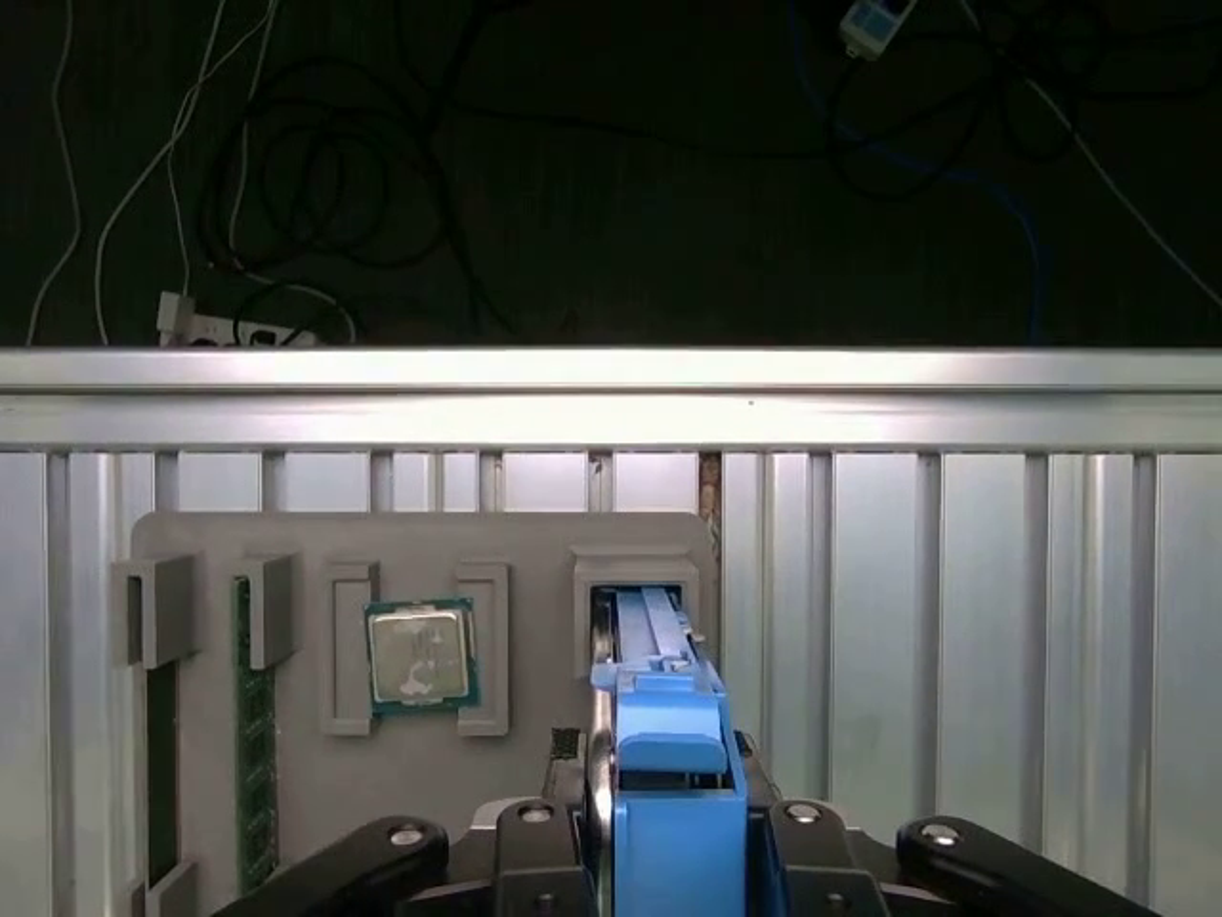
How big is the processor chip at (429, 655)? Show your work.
Actual size ≈ 3.5 cm
Endpoints: (370, 658), (473, 653)
Apparent size = √((473 - 370)² + (658 - 653)²) = 103 px
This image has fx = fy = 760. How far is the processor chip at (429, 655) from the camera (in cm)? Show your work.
Depth = focal length × actual size / apparent size = 760 × 3.5 / 103 = 25.8 cm
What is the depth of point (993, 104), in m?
1.088
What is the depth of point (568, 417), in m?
0.274
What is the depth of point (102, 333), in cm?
110.9
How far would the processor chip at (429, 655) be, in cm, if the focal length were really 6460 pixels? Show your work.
Depth = focal length × actual size / apparent size = 6460 × 3.5 / 103 = 219.5 cm
